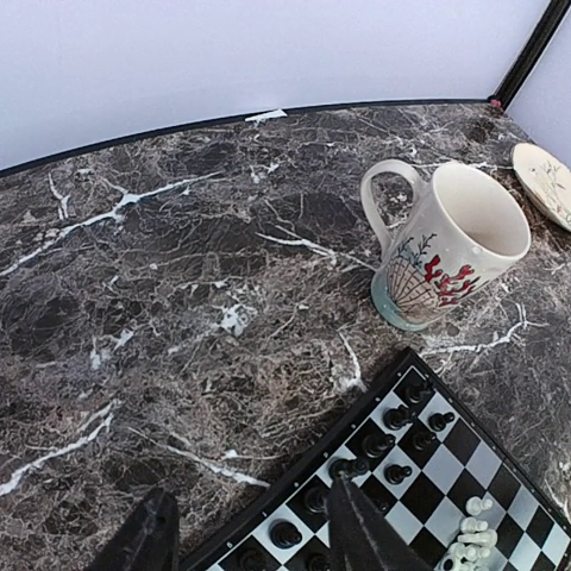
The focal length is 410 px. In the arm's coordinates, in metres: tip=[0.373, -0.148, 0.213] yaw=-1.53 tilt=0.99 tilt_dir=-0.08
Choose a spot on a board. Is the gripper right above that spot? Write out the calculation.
Board: pixel (464, 464)
Where the gripper would land: (204, 513)
Offset right in the picture ≈ 0.212 m
Offset up in the picture ≈ 0.021 m
Picture right, in the arm's axes = (cos(yaw), sin(yaw)) = (cos(-1.53), sin(-1.53)) = (0.041, -0.999)
Picture up, in the arm's axes = (-sin(yaw), cos(yaw)) = (0.999, 0.041)
Move = offset right × picture right + offset up × picture up = 0.212 × (0.041, -0.999) + 0.021 × (0.999, 0.041) = (0.030, -0.211) m
Goal = tip + move = (0.373, -0.148) + (0.030, -0.211) = (0.403, -0.359) m
Distance to move = √(0.030² + (-0.211)²) = 0.213 m
Lined up (within 0.02 m)? 0.213 ≥ 0.02, so no
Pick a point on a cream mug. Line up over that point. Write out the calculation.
Cream mug: pixel (419, 276)
Where the gripper would land: (204, 513)
Offset right in the picture ≈ 0.155 m
Offset up in the picture ≈ 0.161 m
Picture right, in the arm's axes = (cos(yaw), sin(yaw)) = (cos(-1.53), sin(-1.53)) = (0.041, -0.999)
Picture up, in the arm's axes = (-sin(yaw), cos(yaw)) = (0.999, 0.041)
Move = offset right × picture right + offset up × picture up = 0.155 × (0.041, -0.999) + 0.161 × (0.999, 0.041) = (0.167, -0.148) m
Goal = tip + move = (0.373, -0.148) + (0.167, -0.148) = (0.540, -0.296) m
Distance to move = √(0.167² + (-0.148)²) = 0.223 m
Lined up before the move (within 0.02 m)? 0.223 ≥ 0.02, so no
